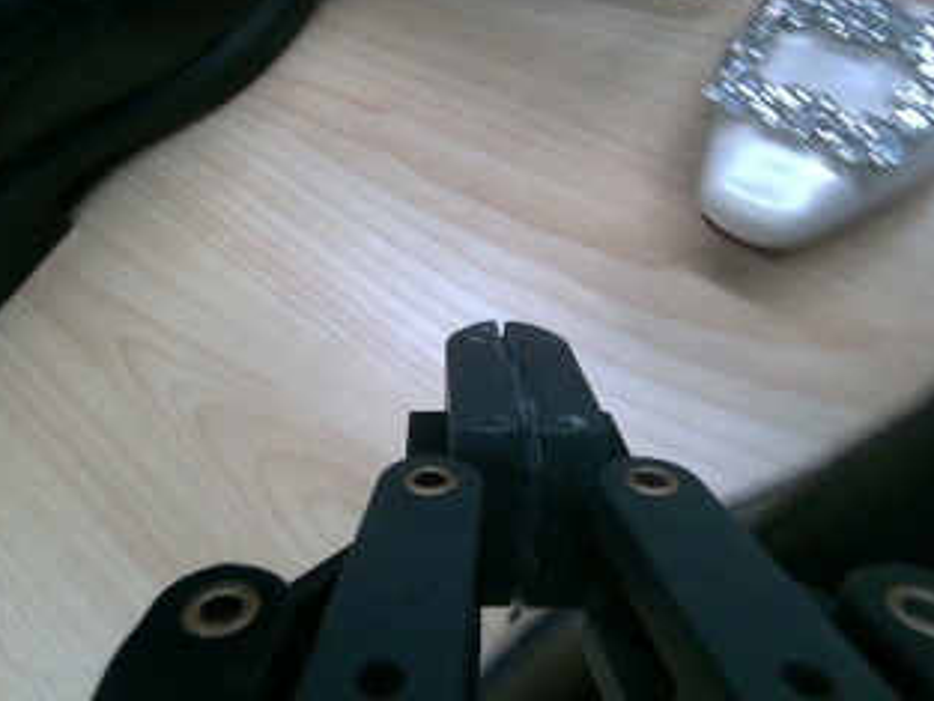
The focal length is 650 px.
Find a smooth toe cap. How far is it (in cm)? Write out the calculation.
Pixel: (777, 195)
Edge pixels: (705, 164), (839, 223)
Span in pixels = √((839 - 705)² + (223 - 164)²) = 146 px
Physical span ≈ 3.8 cm
Depth = focal length × physical span / span in pixels = 650 × 3.8 / 146 = 16.9 cm
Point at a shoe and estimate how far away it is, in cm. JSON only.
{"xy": [1, 87], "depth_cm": 21.6}
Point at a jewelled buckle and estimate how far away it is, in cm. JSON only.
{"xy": [869, 22], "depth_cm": 16.7}
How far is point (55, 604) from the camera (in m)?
0.193
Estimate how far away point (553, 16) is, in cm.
25.7
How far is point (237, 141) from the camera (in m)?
0.264
